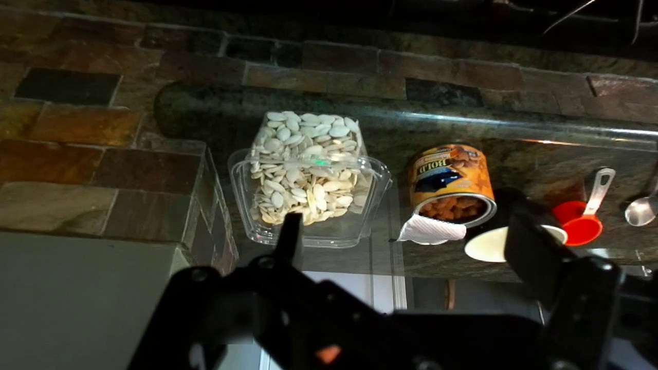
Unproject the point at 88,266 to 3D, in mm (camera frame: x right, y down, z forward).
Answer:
(-211, 69, 326)

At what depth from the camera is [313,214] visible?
0.437m

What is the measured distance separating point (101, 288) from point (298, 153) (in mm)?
202

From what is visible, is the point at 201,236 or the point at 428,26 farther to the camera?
the point at 428,26

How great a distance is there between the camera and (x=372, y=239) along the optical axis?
2.018 feet

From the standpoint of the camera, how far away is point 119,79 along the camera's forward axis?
41.7 centimetres

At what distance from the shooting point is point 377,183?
361 mm

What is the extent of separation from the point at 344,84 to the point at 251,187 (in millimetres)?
178

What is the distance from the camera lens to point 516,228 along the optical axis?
0.496 feet

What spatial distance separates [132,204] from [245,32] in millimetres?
258

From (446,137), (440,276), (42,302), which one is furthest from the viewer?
(440,276)

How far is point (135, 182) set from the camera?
36.4 centimetres

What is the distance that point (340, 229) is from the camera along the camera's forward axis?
1.494 ft

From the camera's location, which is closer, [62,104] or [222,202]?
[62,104]

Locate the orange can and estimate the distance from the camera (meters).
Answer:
[451, 173], 0.373 meters

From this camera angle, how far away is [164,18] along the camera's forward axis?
0.468 meters

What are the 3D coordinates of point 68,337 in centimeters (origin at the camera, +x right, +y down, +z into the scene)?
(-20.9, 12.0, 29.9)

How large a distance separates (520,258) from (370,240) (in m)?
0.480
